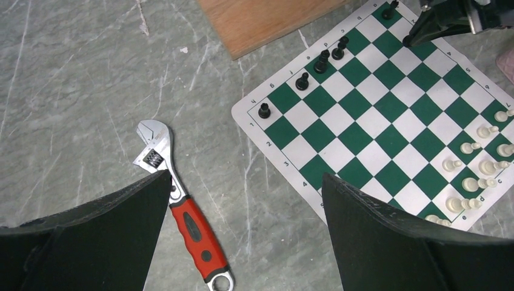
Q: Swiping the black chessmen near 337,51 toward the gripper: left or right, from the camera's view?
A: left
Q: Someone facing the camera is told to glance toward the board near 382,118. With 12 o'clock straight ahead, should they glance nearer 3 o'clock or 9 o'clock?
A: 9 o'clock
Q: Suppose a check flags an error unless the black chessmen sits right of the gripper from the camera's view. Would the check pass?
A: yes
